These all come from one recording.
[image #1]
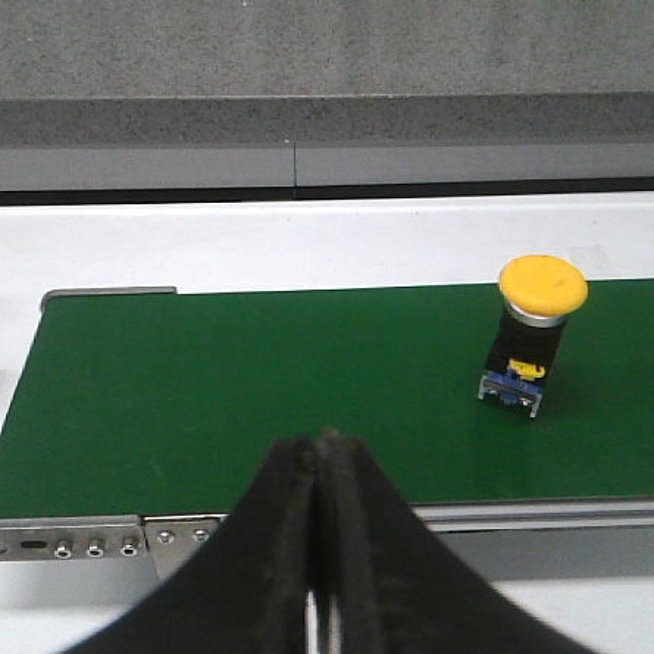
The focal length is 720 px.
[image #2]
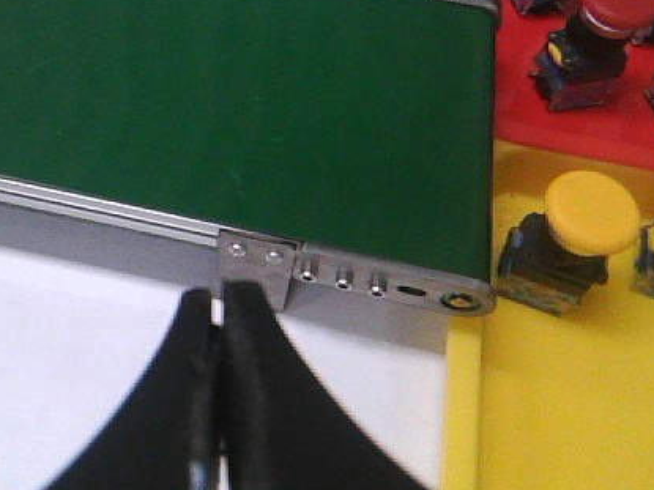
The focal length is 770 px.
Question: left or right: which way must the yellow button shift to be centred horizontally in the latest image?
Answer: Left

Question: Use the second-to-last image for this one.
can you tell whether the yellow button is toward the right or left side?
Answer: Right

